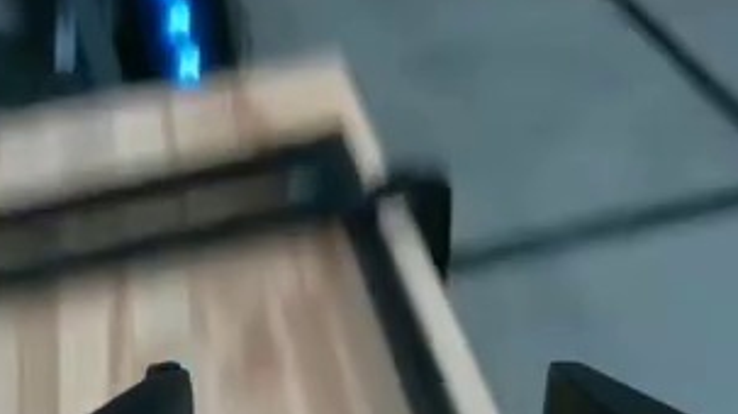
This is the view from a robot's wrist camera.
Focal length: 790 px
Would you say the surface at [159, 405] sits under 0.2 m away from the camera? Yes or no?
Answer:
Yes.
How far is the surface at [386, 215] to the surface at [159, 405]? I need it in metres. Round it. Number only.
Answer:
0.4
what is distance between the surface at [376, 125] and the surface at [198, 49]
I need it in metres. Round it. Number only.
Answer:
0.5
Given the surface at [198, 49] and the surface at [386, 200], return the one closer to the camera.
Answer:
surface at [386, 200]
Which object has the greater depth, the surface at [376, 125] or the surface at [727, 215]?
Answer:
surface at [376, 125]
